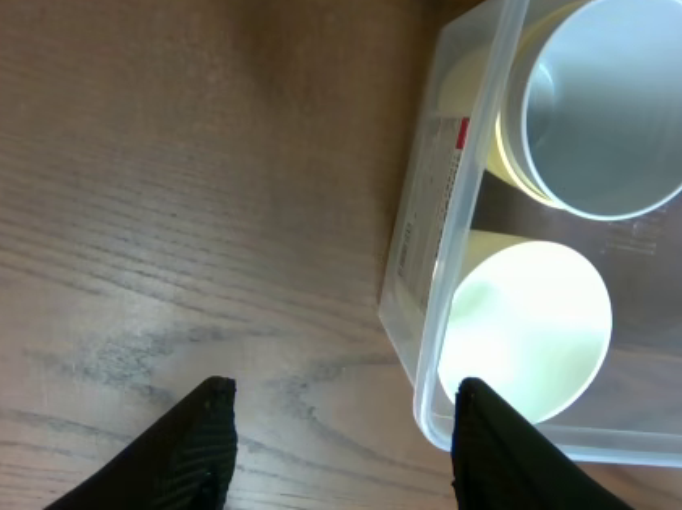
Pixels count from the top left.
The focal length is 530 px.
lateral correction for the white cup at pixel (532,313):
right
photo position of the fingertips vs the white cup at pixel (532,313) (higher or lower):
lower
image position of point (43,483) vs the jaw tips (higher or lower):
lower
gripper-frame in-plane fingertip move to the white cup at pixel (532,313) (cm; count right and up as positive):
(7.9, -5.2)
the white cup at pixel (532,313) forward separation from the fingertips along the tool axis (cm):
10.2
